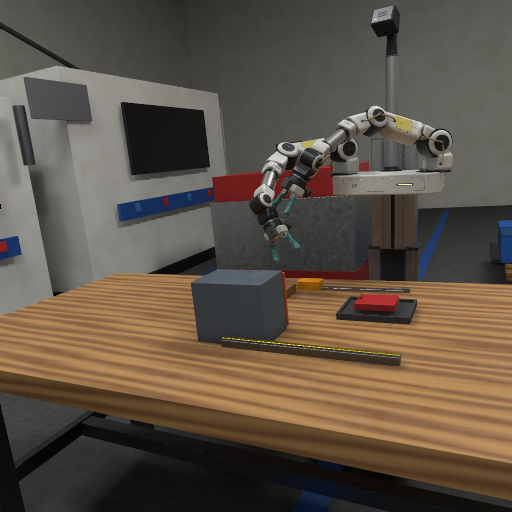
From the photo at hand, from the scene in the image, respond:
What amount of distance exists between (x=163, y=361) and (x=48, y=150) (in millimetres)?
4058

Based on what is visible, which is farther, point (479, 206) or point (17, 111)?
point (479, 206)

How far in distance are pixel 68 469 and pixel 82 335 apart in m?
1.078

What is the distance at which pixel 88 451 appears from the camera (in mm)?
2284

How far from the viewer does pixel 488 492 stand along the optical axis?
0.735m

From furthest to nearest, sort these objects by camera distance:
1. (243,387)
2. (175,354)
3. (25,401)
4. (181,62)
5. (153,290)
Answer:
(181,62) → (25,401) → (153,290) → (175,354) → (243,387)

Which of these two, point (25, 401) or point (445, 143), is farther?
point (25, 401)

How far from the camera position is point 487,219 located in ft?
25.232

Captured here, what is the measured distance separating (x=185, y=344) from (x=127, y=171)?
4203 millimetres

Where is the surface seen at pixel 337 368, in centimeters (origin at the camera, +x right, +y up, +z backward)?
(19.3, -26.7, -107.3)

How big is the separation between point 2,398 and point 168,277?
168.7cm

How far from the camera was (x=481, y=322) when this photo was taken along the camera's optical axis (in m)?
1.260

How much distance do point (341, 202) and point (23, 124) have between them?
113.69 inches

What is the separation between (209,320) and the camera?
1285 millimetres

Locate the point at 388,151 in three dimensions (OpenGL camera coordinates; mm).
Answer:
(557, 439, -1903)

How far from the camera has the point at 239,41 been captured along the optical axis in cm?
1070.2

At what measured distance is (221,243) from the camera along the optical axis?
4926 millimetres

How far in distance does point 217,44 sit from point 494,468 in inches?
459.62

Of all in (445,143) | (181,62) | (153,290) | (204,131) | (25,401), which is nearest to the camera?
(445,143)

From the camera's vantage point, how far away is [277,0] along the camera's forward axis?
10.107m

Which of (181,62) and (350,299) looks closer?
(350,299)

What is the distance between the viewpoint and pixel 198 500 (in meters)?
1.875

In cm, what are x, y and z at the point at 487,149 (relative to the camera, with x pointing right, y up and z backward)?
(459.9, 211.6, -899.4)
